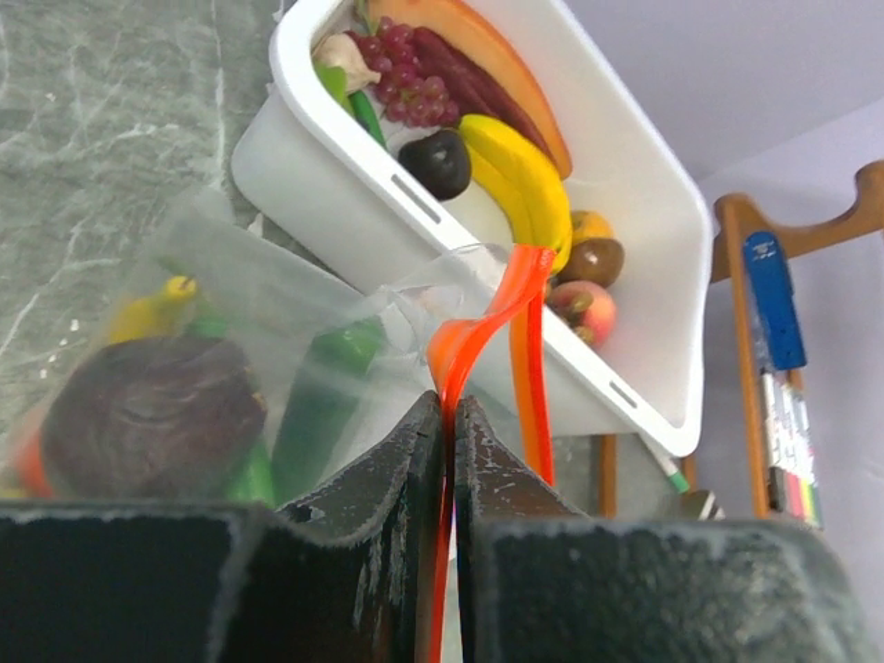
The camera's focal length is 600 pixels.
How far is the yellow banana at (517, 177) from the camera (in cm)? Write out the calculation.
Real span ≈ 16.1 cm
Opposite edges: (475, 115), (569, 255)
Apparent span = √((569 - 475)² + (255 - 115)²) = 169 px
Distance from the camera = focal length × real span / apparent span = 600 × 16.1 / 169 = 57.2 cm
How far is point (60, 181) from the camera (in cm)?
34.1
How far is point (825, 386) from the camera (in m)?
0.72
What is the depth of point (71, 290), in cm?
33.1
